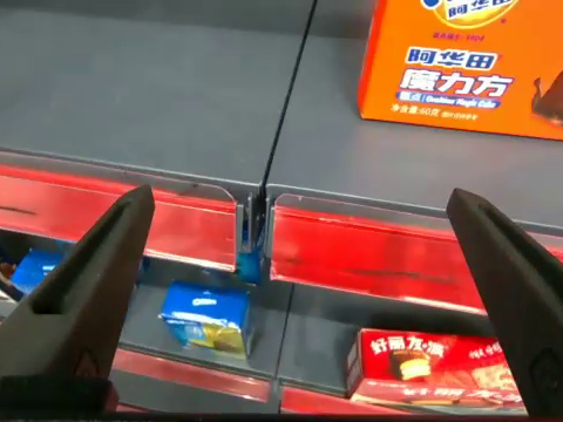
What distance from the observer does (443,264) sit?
18.9 centimetres

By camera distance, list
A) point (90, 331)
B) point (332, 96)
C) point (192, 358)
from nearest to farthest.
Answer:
1. point (90, 331)
2. point (332, 96)
3. point (192, 358)

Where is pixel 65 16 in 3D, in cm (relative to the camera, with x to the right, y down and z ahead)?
(-16.2, -14.6, 28.2)

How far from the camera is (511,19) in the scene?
0.163 meters

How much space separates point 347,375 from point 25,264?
1.489ft

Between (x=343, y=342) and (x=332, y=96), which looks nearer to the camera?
(x=332, y=96)

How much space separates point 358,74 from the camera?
24.2 cm

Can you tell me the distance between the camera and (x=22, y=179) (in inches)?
8.26

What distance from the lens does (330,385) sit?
52.9cm

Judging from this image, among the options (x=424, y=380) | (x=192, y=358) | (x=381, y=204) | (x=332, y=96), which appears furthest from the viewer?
(x=192, y=358)

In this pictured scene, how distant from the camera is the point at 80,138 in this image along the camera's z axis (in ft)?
0.697

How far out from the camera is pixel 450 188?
19.1cm

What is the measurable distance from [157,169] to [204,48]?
10.7 cm

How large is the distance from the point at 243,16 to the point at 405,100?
0.484ft

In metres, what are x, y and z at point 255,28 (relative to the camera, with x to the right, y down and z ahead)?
(-0.019, -0.130, 0.271)

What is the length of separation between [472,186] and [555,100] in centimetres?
5.9

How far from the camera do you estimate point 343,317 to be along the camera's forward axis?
1.891 ft

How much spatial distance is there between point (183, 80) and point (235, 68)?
0.111 feet

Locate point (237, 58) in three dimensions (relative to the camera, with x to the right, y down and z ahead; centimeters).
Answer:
(-2.9, -10.1, 25.2)

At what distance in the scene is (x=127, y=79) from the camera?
241 mm

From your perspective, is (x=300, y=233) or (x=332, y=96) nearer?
(x=300, y=233)

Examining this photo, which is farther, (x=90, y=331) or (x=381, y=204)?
(x=381, y=204)

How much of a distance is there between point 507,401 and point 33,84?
0.565 m
